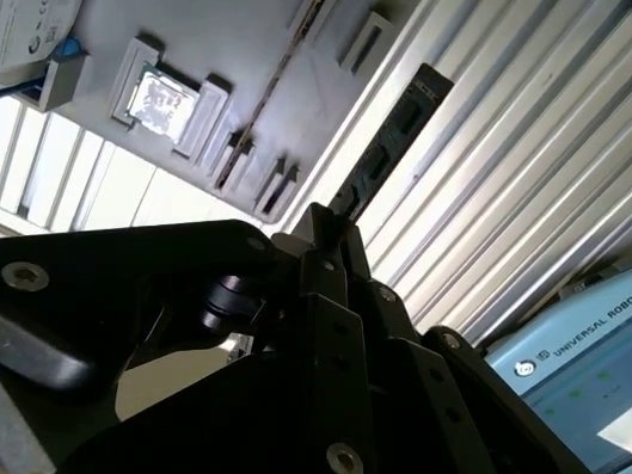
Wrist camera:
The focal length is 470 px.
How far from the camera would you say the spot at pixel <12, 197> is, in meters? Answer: In this image, the depth of the spot at pixel <12, 197> is roughly 0.345 m.
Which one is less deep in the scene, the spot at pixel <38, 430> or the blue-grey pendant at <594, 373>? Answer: Comparing the spot at pixel <38, 430> and the blue-grey pendant at <594, 373>, the smaller distance from the camera belongs to the spot at pixel <38, 430>.
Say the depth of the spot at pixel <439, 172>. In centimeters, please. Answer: In this image, the depth of the spot at pixel <439, 172> is roughly 33.9 cm.
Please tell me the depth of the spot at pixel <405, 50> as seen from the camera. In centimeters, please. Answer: The spot at pixel <405, 50> has a depth from the camera of 30.0 cm.
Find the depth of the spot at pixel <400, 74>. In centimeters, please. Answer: Relative to the camera, the spot at pixel <400, 74> sits at a depth of 30.7 cm.
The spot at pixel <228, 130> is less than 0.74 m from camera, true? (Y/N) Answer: Y
